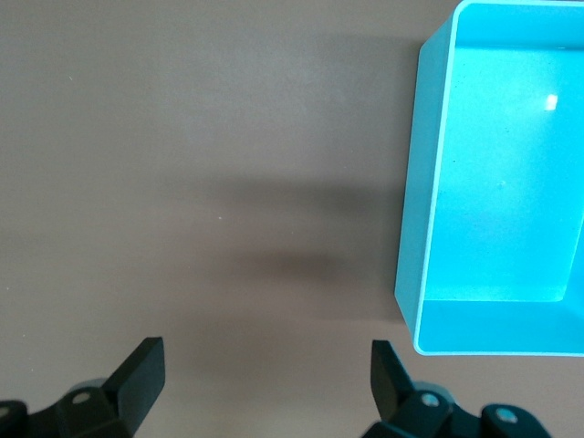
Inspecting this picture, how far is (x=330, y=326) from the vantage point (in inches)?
17.86

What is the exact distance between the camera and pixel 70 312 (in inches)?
17.41

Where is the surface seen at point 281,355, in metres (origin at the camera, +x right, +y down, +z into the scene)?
(-0.017, 0.177, 0.463)

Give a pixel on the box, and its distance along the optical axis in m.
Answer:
(415,228), 0.363 m

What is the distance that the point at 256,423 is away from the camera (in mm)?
489

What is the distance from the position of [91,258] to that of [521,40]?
0.535 meters

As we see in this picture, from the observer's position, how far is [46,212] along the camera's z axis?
0.411 meters

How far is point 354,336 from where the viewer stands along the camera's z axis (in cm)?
45.8

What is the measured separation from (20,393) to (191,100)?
451 millimetres

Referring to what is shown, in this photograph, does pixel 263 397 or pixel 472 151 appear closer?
pixel 472 151

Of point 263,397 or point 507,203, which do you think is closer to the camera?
point 507,203

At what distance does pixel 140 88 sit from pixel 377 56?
10.14 inches

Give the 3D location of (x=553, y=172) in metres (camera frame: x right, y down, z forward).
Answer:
(0.304, -0.056, 0.410)

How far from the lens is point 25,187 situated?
40.3 centimetres

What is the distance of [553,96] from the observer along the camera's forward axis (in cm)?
38.8

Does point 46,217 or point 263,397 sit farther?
point 263,397

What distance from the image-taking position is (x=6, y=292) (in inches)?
17.09

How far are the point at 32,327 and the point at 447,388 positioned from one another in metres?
0.554
